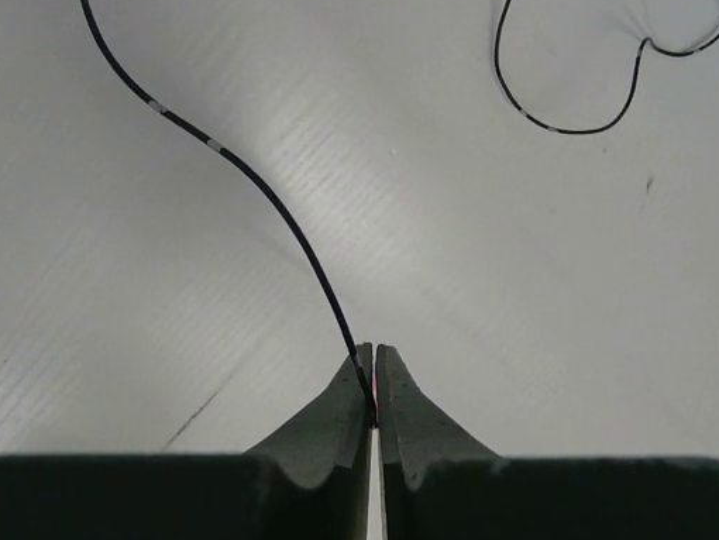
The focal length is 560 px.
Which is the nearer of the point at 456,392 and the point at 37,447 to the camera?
the point at 37,447

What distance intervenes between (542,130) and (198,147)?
0.440 feet

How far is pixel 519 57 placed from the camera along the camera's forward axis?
21.0 cm

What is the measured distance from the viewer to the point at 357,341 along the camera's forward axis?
240 millimetres

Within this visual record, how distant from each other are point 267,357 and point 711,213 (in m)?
0.225

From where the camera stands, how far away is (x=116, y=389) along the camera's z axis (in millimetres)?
219

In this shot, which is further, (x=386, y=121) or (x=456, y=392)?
(x=456, y=392)

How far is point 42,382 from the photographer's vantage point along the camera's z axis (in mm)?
210

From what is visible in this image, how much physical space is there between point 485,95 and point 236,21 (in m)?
0.094

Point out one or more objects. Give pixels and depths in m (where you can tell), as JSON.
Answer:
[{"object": "white table", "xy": [602, 368], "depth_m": 0.288}, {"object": "thin dark cable", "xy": [282, 210]}]

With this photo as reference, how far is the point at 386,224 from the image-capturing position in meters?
0.222

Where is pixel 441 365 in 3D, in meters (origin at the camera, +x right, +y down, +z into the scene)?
(0.037, 0.045, 0.257)

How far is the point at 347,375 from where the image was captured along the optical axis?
11.5 centimetres

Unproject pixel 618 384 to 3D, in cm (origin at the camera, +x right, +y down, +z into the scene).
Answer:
(14.0, 6.3, 29.6)

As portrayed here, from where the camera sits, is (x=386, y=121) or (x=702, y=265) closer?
(x=386, y=121)

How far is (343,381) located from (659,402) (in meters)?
0.274

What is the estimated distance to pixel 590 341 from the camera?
278mm

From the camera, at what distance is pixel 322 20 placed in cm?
18.7
